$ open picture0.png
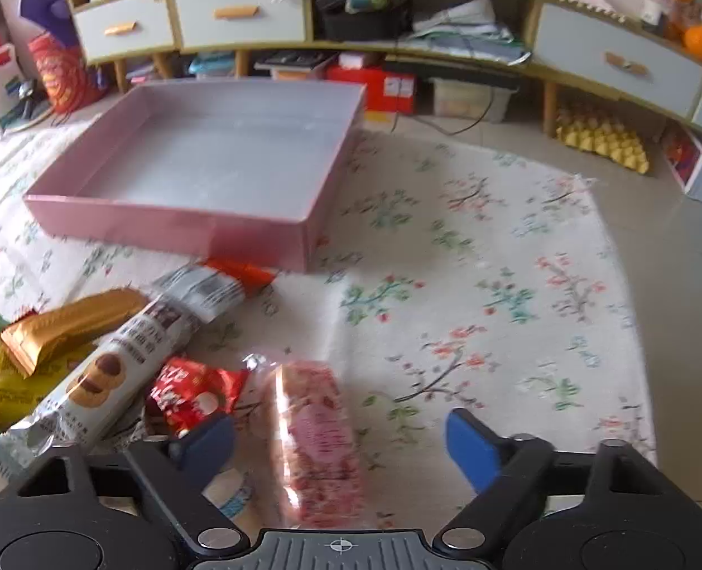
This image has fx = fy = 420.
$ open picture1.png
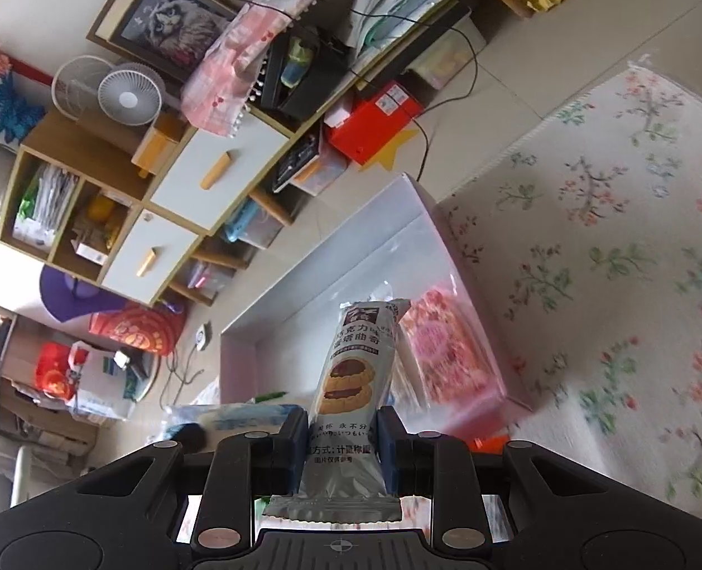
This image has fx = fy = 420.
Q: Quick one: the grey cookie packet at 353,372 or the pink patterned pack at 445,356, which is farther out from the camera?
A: The pink patterned pack is deeper.
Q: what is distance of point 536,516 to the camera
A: Somewhere near 5.7cm.
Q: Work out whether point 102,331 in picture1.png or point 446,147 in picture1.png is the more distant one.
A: I'd go with point 102,331 in picture1.png.
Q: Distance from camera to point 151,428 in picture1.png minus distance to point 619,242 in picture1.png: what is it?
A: 120.1cm more distance.
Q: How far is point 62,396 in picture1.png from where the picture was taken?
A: Its depth is about 143.6cm.
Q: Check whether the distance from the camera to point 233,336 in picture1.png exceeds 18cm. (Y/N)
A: Y
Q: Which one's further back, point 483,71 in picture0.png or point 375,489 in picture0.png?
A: I think point 483,71 in picture0.png.
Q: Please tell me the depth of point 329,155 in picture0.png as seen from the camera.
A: Roughly 33.2cm from the viewpoint.
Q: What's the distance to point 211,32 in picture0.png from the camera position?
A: Looks like 88.3cm.
